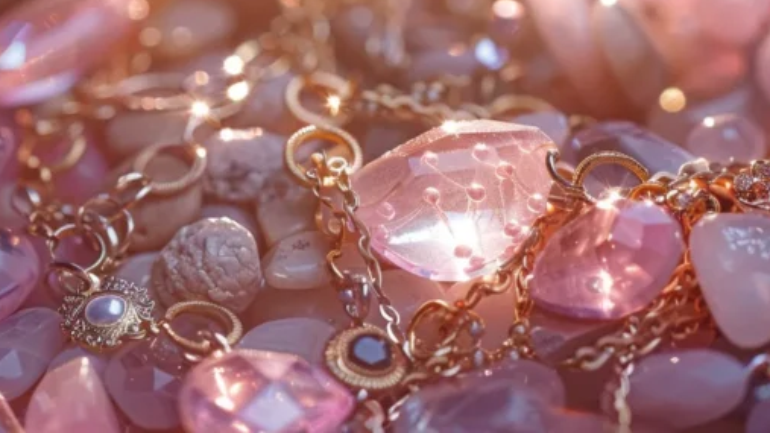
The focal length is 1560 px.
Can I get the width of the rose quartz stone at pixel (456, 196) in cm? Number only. 1.6
